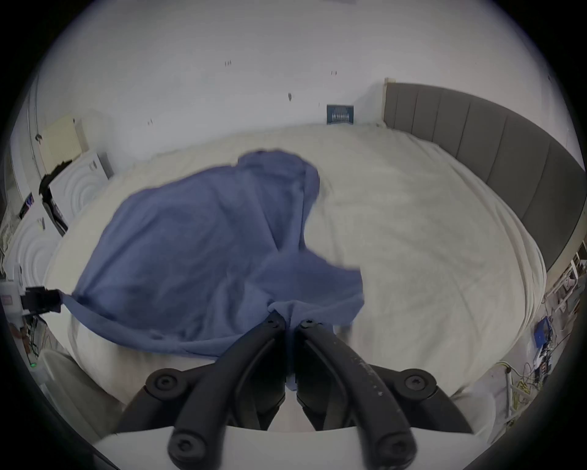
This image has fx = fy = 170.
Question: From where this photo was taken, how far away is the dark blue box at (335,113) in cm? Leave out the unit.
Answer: 90.4

